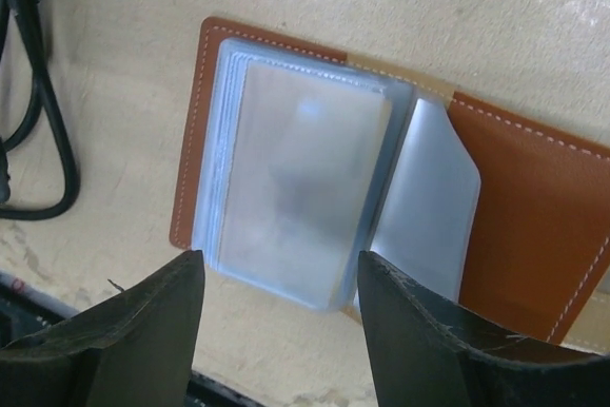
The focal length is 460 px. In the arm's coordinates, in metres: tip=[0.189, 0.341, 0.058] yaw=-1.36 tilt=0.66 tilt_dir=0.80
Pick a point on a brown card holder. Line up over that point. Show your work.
Brown card holder: at (569, 189)
Where the gripper would land: (311, 233)
Error right in the image ≈ 0.081 m
Error up in the image ≈ 0.029 m
Image right, in the arm's axes = (cos(yaw), sin(yaw)) = (cos(-1.36), sin(-1.36)) = (0.209, -0.978)
Image up, in the arm's axes = (-sin(yaw), cos(yaw)) = (0.978, 0.209)
Move = error right * image right + error up * image up = 0.081 * (0.209, -0.978) + 0.029 * (0.978, 0.209) = (0.045, -0.073) m
New position = tip + move = (0.189, 0.341) + (0.045, -0.073) = (0.234, 0.268) m
Length of the move = sqrt(0.045^2 + (-0.073)^2) = 0.086 m
Lined up before the move (within 0.02 m)? 0.086 >= 0.02, so no
